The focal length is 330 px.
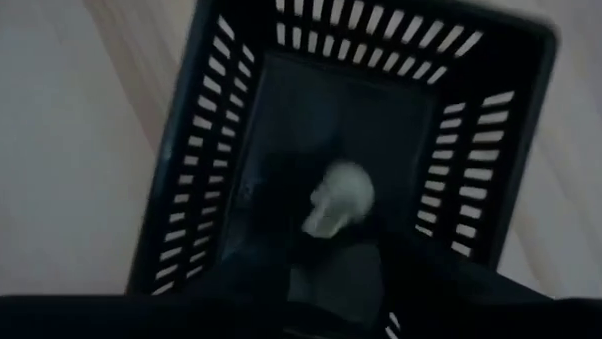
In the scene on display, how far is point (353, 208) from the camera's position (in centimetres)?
13.5

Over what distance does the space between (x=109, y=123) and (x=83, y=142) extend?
16 millimetres

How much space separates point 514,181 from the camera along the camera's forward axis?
0.106 meters

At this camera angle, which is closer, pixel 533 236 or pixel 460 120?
pixel 460 120

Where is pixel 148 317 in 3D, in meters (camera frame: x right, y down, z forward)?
(-0.017, 0.017, 0.036)

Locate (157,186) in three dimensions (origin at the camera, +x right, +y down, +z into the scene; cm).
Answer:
(-4.5, 0.5, 10.2)

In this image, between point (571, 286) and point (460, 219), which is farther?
point (571, 286)

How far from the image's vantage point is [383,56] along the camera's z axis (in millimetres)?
132

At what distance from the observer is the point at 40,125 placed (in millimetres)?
160

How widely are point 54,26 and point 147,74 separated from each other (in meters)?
0.052

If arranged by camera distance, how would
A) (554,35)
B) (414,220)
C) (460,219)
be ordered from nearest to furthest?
(554,35), (460,219), (414,220)

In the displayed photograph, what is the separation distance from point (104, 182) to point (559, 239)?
0.752 ft

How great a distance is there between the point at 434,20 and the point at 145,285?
12.8cm

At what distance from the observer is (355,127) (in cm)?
15.0

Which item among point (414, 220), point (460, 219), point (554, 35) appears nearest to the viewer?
point (554, 35)

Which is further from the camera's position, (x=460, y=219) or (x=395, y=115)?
(x=395, y=115)

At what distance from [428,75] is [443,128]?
0.025 m

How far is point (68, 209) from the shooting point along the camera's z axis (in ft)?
0.526

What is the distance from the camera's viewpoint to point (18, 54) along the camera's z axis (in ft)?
0.525

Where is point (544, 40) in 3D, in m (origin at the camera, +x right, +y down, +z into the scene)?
(0.076, -0.040, 0.102)

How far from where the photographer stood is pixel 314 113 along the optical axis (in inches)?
5.90

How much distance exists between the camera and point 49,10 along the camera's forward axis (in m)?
0.160

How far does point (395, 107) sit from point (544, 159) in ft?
0.269
